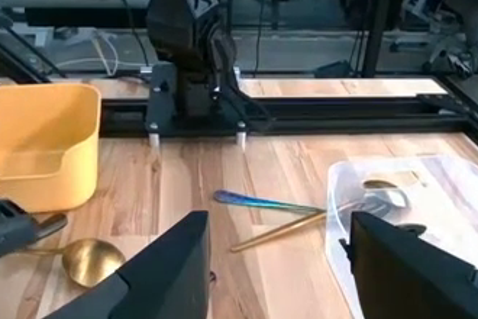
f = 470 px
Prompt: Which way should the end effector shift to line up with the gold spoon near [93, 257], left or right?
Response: left

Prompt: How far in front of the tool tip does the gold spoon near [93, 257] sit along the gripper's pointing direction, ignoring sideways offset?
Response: ~23.9 centimetres

